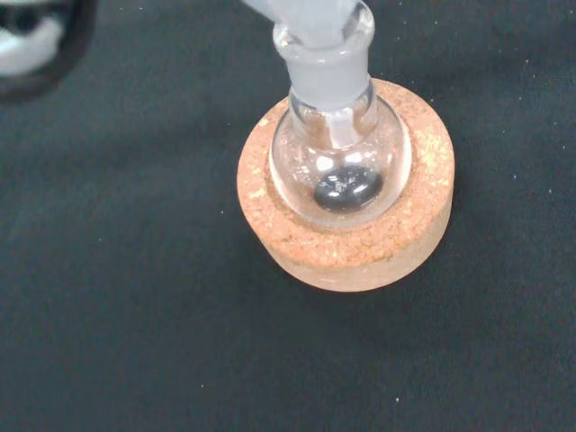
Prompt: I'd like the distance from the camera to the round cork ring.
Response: 17.9 cm

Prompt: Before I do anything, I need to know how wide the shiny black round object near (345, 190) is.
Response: 1.6 cm

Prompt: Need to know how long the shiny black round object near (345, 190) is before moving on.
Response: 2.3 cm

